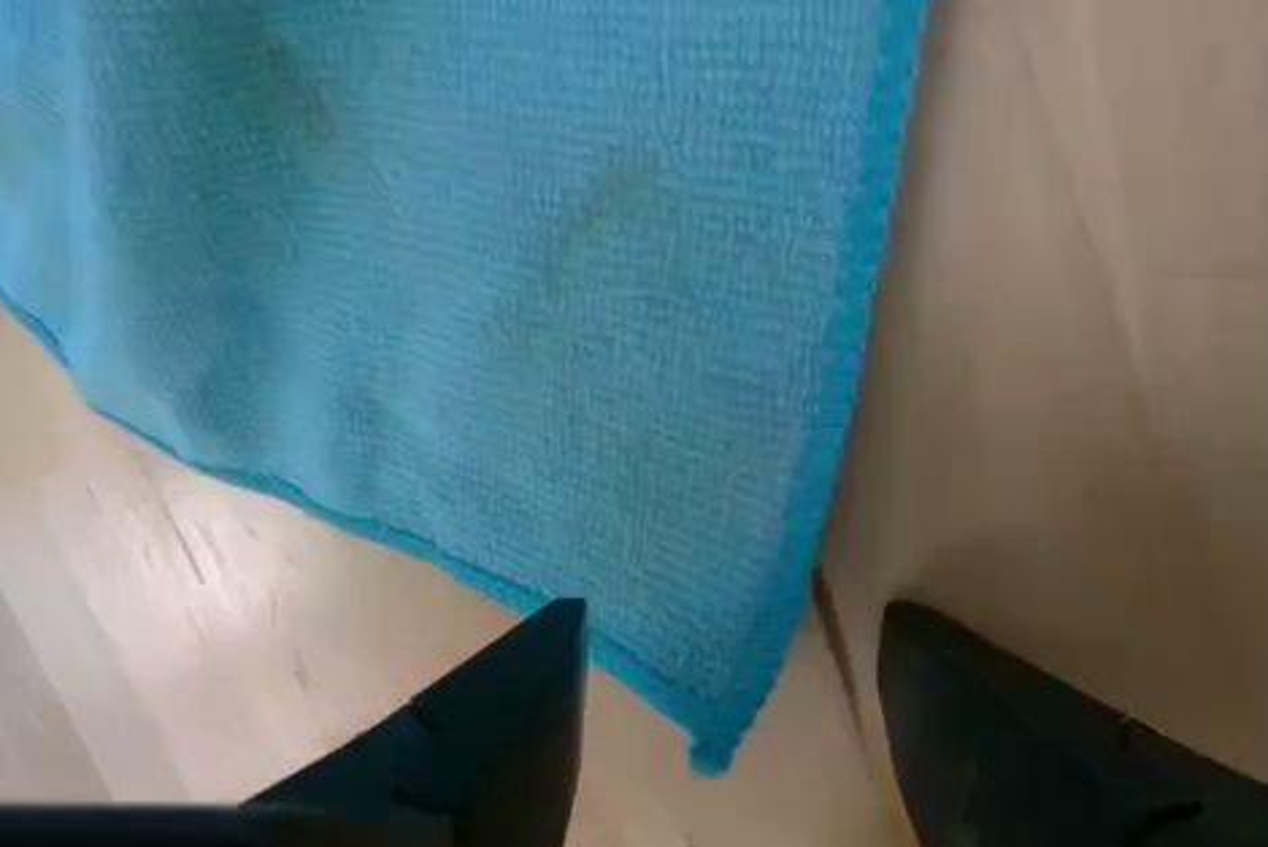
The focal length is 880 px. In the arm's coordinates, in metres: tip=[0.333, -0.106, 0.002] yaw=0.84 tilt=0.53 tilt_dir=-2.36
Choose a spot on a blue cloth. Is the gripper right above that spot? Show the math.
Blue cloth: pixel (436, 253)
Going straight down, the gripper lands at: (744, 641)
Gap right in the image ~ -0.047 m
Gap up in the image ~ 0.046 m
Image right, in the arm's axes = (cos(yaw), sin(yaw)) = (cos(0.84), sin(0.84)) = (0.667, 0.745)
Image up, in the arm's axes = (-sin(yaw), cos(yaw)) = (-0.745, 0.667)
Move = gap right * image right + gap up * image up = -0.047 * (0.667, 0.745) + 0.046 * (-0.745, 0.667) = (-0.066, -0.004) m
Goal = tip + move = (0.333, -0.106) + (-0.066, -0.004) = (0.267, -0.110) m
Length of the move = sqrt((-0.066)**2 + (-0.004)**2) = 0.066 m
Lined up (within 0.02 m)? 0.066 >= 0.02, so no
